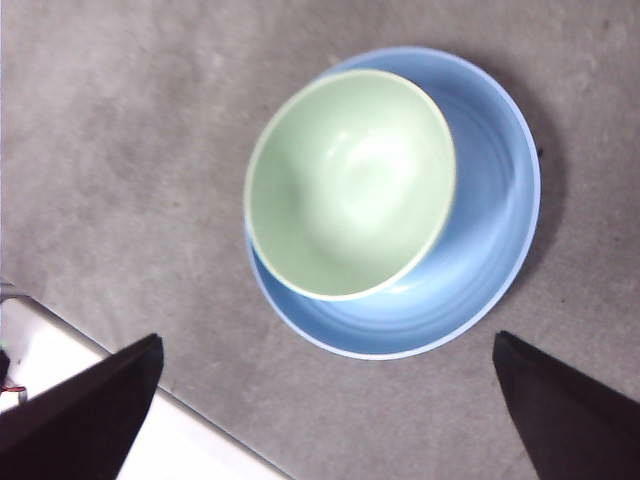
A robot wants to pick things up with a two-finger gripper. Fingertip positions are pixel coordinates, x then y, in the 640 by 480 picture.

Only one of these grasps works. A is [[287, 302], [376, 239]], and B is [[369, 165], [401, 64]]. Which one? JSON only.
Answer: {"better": "B", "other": "slips"}

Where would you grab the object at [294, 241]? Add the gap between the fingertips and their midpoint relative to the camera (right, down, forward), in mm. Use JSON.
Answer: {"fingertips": [[313, 328], [347, 216]], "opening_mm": 75, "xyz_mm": [1, 22, 287]}

